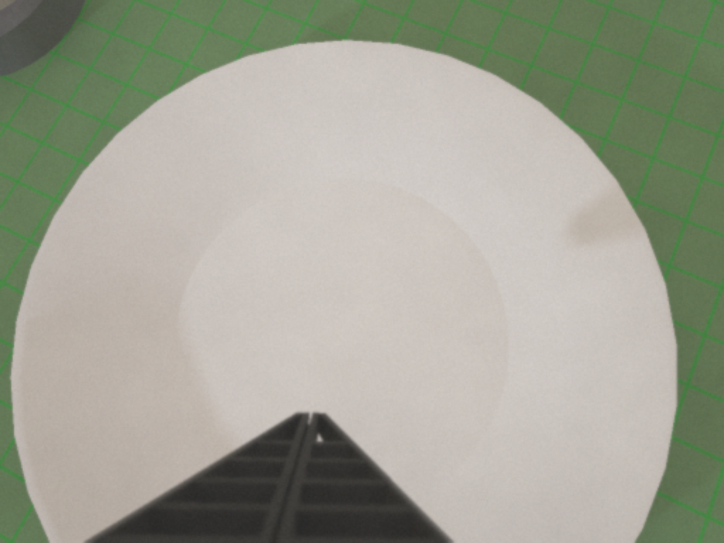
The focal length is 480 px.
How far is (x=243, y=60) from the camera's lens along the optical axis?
0.17m

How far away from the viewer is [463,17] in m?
0.20

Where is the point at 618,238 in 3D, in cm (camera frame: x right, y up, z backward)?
(8.3, 1.1, -15.5)

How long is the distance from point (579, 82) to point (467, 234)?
7.9cm

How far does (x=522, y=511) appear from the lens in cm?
14.8

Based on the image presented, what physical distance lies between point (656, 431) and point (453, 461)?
2.43 inches

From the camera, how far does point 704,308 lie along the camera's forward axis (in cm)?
17.0

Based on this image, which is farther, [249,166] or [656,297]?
[249,166]

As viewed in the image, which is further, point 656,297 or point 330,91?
point 330,91

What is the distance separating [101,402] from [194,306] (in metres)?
0.04

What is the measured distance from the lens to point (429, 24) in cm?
20.0

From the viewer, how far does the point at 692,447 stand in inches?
6.32

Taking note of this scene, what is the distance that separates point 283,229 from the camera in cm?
18.0

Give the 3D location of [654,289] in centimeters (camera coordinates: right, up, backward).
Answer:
(9.1, -0.6, -14.9)

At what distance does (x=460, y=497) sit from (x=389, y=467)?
2.5 centimetres

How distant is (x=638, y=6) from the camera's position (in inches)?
7.72
